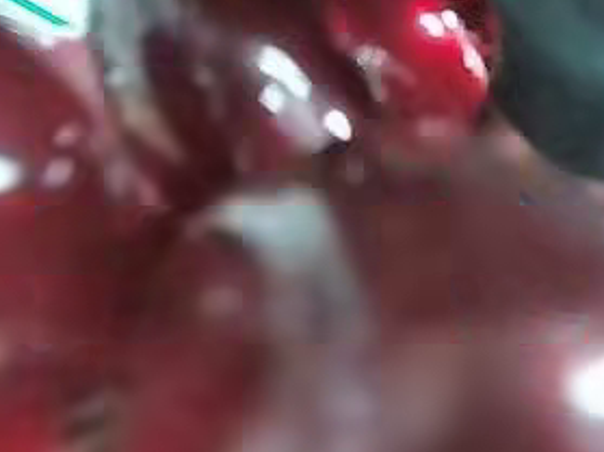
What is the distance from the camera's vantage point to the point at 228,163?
84 millimetres

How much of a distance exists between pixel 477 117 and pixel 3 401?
0.213 ft

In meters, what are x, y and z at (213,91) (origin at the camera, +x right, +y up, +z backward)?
(-0.010, 0.016, -0.080)

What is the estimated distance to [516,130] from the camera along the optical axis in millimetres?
72

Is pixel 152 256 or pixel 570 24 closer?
pixel 570 24

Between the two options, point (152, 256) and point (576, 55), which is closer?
point (576, 55)

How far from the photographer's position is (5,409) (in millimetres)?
87

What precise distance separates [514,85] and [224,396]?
4.7 cm

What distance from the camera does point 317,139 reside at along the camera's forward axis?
0.08m

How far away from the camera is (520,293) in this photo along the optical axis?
0.236 feet

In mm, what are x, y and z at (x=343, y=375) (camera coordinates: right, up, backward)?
(5, -16, -74)

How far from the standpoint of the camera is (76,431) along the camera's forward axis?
8.9 cm

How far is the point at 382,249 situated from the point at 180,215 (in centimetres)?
2.7

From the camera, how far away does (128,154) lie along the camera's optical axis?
0.09 m

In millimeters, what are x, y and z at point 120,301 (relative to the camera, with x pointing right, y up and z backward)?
(-23, -9, -90)

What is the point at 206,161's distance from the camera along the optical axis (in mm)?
85

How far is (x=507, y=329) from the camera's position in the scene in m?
0.07

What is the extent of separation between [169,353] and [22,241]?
2.2 cm

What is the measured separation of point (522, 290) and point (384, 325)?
0.051 feet

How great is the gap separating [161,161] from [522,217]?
0.147ft
